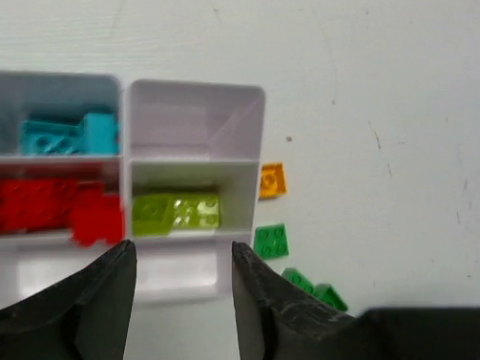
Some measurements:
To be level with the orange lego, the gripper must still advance 17.6 cm.
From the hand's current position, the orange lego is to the right.
